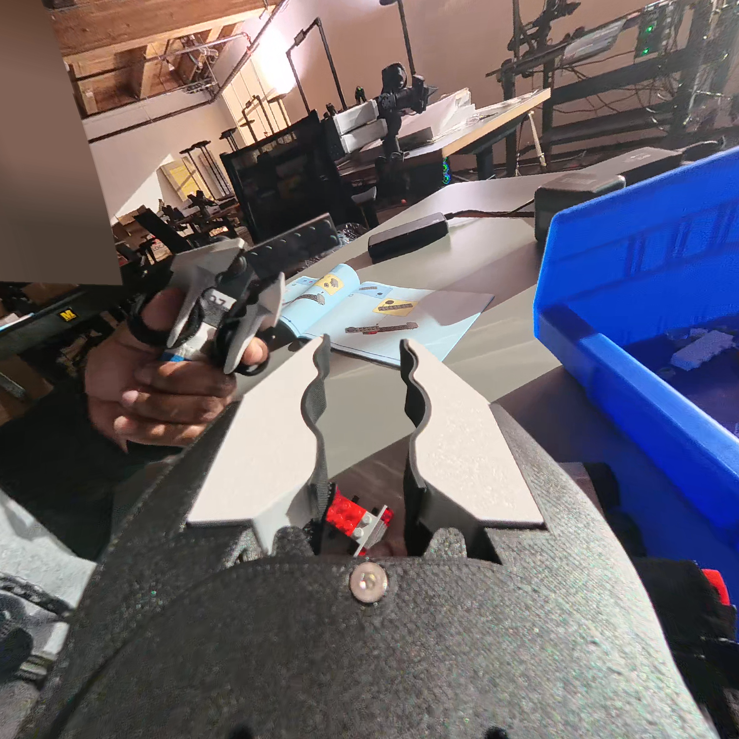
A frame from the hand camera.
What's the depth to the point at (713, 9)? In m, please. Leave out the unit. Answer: 1.59
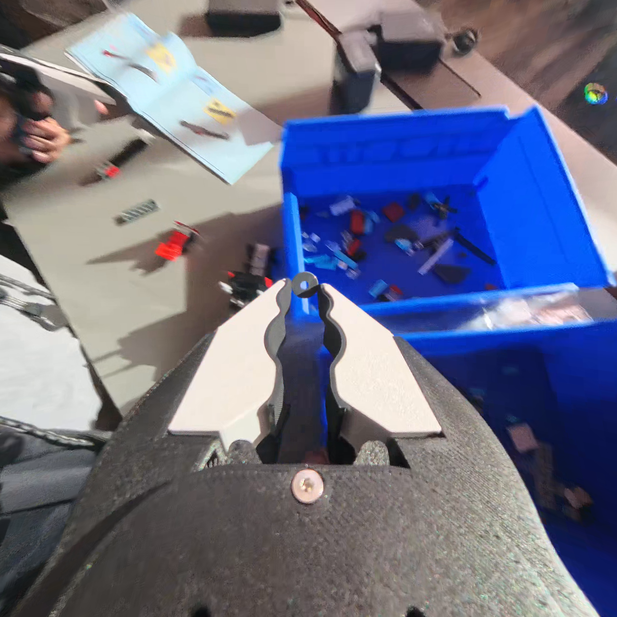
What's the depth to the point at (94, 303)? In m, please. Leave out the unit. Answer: 0.33
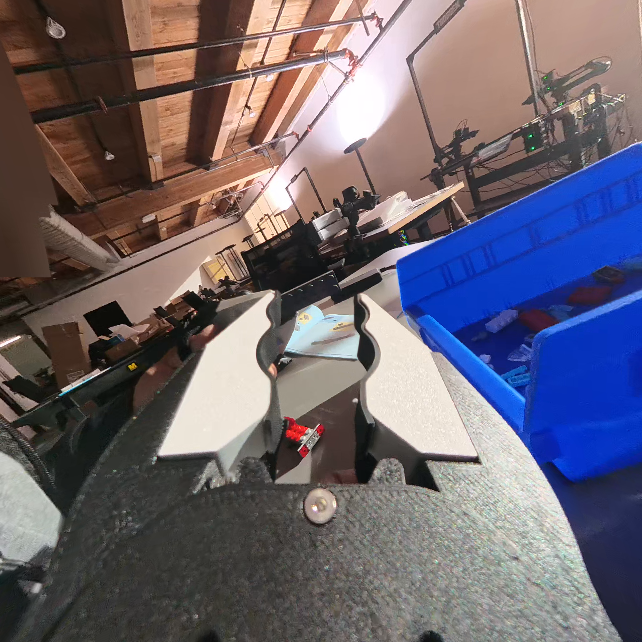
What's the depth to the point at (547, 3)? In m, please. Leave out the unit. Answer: 2.36
